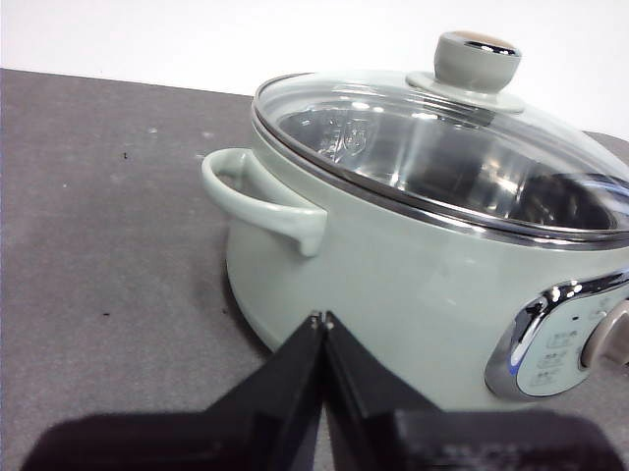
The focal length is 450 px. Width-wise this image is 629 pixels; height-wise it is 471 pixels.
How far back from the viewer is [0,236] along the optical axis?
0.331 m

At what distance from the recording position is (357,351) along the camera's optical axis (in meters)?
0.103

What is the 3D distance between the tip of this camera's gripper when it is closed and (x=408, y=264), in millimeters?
77

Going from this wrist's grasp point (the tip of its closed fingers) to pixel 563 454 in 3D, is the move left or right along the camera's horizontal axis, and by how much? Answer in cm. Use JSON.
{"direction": "right", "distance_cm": 2.8}

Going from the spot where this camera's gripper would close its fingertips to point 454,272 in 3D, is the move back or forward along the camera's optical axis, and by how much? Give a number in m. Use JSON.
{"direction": "forward", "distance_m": 0.062}

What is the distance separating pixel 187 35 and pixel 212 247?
1.500 feet

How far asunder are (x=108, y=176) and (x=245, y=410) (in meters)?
0.414

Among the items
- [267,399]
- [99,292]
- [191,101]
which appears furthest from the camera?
[191,101]

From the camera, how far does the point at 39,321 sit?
27.3 centimetres

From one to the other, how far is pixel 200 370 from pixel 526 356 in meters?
0.179

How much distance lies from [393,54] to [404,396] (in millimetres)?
796

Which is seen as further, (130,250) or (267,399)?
(130,250)

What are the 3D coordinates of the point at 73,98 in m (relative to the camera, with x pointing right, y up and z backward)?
(-0.321, 0.178, -0.579)

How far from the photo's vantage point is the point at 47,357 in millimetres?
253

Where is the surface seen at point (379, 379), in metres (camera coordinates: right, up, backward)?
(0.012, -0.029, -0.090)

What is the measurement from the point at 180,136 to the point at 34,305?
1.015 feet

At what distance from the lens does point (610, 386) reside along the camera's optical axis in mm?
320

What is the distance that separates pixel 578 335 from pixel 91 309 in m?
0.282

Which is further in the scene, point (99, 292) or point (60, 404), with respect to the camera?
point (99, 292)

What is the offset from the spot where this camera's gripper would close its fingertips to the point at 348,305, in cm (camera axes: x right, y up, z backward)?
(1.3, -0.7, -8.5)

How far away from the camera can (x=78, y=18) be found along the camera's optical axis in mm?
624

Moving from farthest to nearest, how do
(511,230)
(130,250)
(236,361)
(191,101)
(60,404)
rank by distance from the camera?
(191,101) > (130,250) > (236,361) > (60,404) > (511,230)

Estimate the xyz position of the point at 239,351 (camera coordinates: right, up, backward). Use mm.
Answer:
(-52, -73, -283)

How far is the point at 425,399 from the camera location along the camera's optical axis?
0.084 metres

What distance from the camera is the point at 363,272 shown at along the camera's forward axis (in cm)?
20.7

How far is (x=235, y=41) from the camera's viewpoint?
70.5cm

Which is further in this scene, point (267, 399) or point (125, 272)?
point (125, 272)
